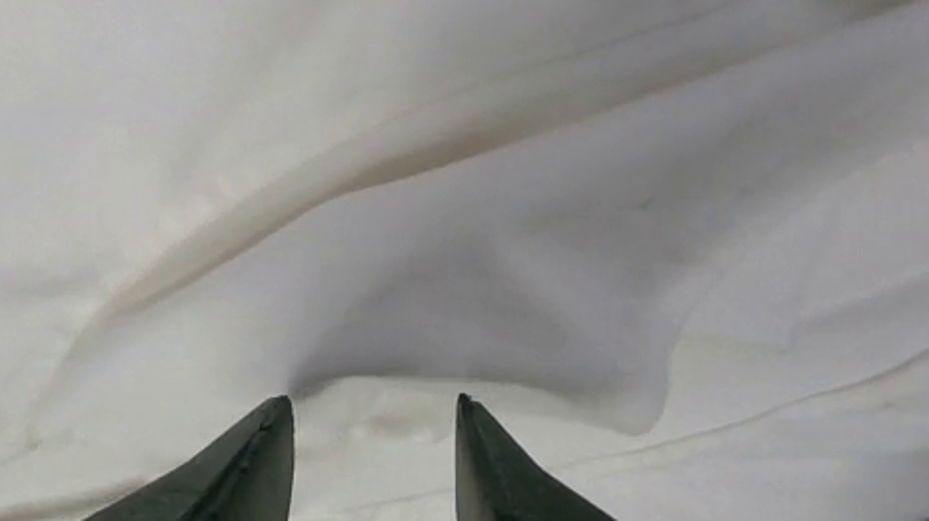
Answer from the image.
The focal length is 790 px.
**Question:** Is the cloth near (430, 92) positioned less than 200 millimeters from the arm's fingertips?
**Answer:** yes

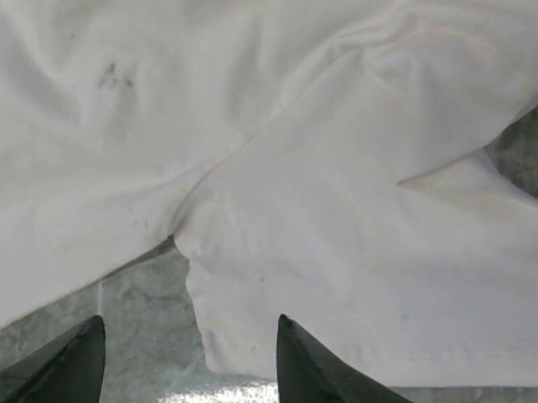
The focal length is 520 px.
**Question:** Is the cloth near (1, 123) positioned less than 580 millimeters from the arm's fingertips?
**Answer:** yes

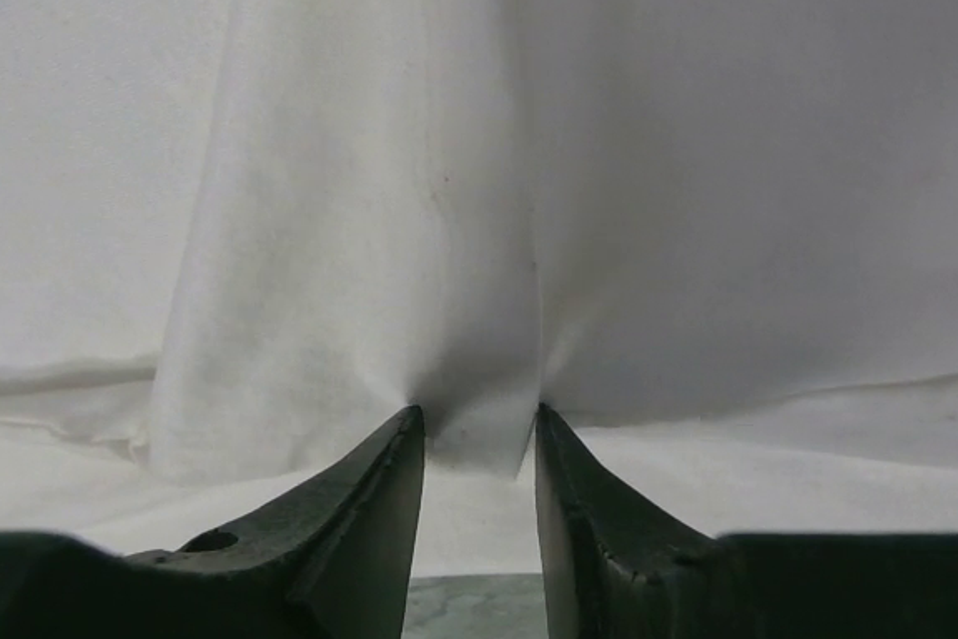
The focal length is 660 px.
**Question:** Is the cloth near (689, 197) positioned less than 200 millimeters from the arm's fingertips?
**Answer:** yes

